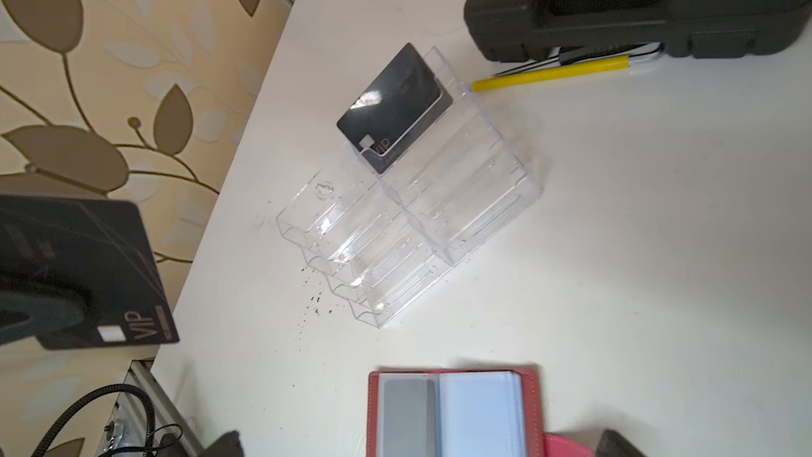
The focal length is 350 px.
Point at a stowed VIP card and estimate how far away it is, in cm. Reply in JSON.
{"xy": [403, 100], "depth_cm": 28.5}
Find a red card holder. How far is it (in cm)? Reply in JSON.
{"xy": [557, 454], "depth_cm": 23.5}
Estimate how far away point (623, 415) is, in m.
0.22
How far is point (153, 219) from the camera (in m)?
0.64
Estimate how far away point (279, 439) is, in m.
0.38
